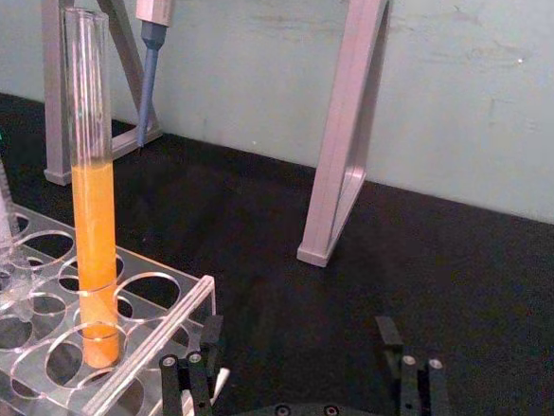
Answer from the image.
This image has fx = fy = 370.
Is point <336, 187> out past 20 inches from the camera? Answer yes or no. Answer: no
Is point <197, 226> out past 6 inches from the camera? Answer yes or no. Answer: yes
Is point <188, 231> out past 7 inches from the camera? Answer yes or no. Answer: yes
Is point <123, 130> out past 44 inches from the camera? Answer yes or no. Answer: no
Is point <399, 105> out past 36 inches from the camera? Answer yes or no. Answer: no
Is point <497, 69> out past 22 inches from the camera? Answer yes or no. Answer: no
